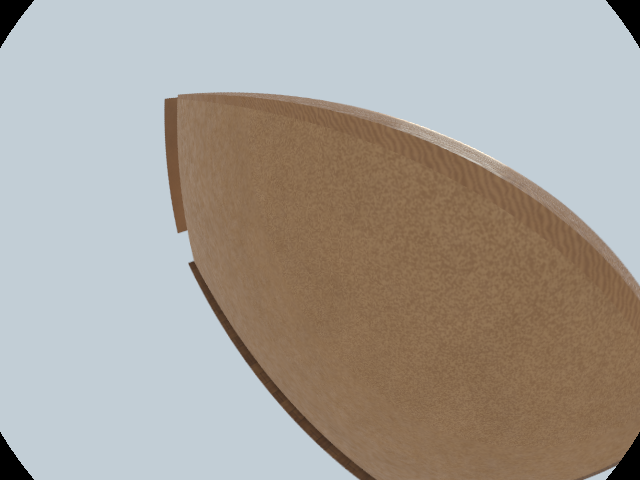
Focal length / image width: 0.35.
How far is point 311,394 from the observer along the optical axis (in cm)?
129.4

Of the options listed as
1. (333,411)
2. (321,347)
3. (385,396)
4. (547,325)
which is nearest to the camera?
(547,325)

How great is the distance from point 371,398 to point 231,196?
1231 millimetres

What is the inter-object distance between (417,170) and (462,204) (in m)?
0.117

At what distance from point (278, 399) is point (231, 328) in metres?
0.992

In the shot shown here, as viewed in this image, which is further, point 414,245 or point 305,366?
point 305,366

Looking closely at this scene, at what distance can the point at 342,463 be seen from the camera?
1.336m

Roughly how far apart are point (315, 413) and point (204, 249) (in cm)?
188.1

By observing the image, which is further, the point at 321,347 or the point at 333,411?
the point at 333,411

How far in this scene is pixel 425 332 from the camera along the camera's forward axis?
0.520 m

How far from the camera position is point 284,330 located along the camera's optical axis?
1194mm

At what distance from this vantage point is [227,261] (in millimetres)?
1587

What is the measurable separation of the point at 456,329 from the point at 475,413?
14.01 inches

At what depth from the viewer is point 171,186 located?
2.967m

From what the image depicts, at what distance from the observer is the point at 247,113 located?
2.674ft

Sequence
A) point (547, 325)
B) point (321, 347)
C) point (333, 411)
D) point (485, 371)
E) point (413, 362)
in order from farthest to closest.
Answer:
point (333, 411) → point (321, 347) → point (413, 362) → point (485, 371) → point (547, 325)

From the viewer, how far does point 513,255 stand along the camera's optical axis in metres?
0.317

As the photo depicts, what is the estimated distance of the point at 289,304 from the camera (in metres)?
1.032

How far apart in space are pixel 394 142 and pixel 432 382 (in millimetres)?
684

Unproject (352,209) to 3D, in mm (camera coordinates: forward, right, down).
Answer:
(586, 86, -80)

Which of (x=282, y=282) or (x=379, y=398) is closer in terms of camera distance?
(x=379, y=398)

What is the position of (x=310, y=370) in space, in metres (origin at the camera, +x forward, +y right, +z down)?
(1.139, -0.054, 0.747)

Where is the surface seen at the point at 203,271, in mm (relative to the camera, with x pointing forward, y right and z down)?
(2634, -1512, 409)
